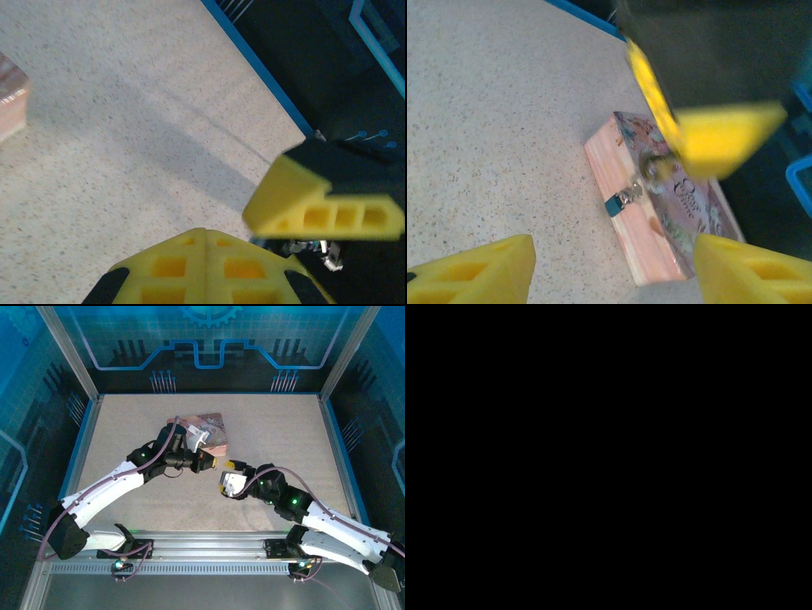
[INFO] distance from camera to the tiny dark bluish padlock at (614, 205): 35.0 centimetres
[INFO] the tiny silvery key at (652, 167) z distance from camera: 35.9 centimetres
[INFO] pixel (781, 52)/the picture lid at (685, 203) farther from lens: The picture lid at (685, 203)
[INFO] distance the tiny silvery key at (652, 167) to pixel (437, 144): 27.2 centimetres
